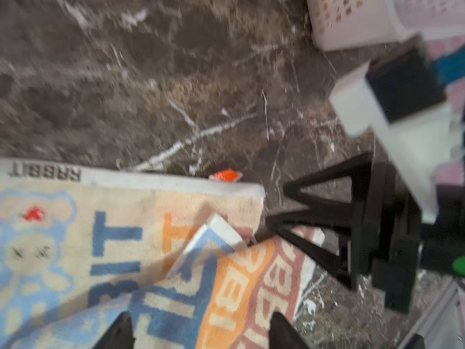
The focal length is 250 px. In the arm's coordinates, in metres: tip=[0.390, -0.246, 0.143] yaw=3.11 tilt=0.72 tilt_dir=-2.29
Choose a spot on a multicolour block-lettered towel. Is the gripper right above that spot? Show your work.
Multicolour block-lettered towel: at (77, 234)
Where the gripper would land: (120, 259)
Gap right in the image ~ -0.033 m
Gap up in the image ~ 0.022 m
Image right, in the arm's axes = (cos(yaw), sin(yaw)) = (cos(3.11), sin(3.11)) = (-1.000, 0.032)
Image up, in the arm's axes = (-sin(yaw), cos(yaw)) = (-0.032, -1.000)
Move = gap right * image right + gap up * image up = -0.033 * (-1.000, 0.032) + 0.022 * (-0.032, -1.000) = (0.032, -0.023) m
Target = tip + move = (0.390, -0.246) + (0.032, -0.023) = (0.422, -0.269) m
Length of the move = sqrt(0.032**2 + (-0.023)**2) = 0.039 m
Lined up (within 0.02 m)? 0.039 >= 0.02, so no
